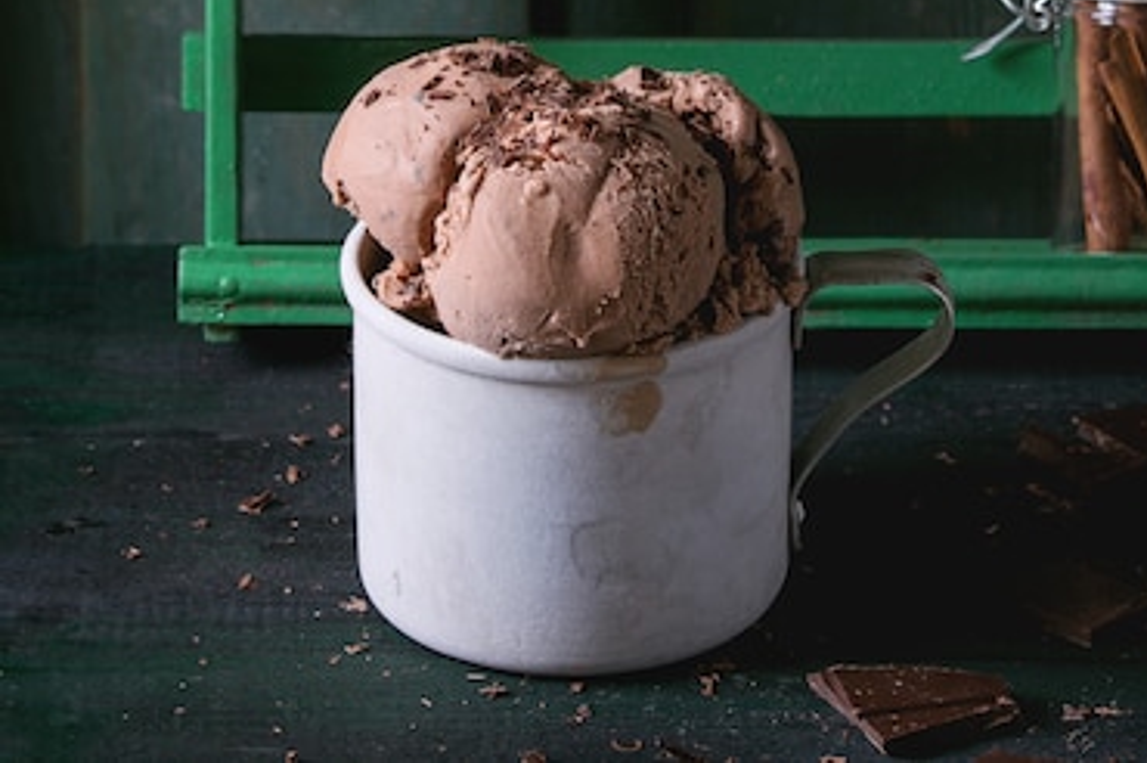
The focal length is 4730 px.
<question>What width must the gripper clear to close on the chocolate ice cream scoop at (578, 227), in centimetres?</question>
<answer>About 5.7 cm, judging by the image.</answer>
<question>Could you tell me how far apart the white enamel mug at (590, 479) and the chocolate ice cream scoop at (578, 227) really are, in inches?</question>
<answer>About 2.3 in.</answer>
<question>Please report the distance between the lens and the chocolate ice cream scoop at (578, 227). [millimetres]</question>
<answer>998 mm.</answer>
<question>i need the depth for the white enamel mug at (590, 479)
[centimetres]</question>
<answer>Estimated at 101.3 cm.</answer>
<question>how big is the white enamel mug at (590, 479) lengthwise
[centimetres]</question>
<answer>That's around 13.2 cm.</answer>
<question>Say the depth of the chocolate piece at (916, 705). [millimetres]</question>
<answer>Depth: 1014 mm.</answer>
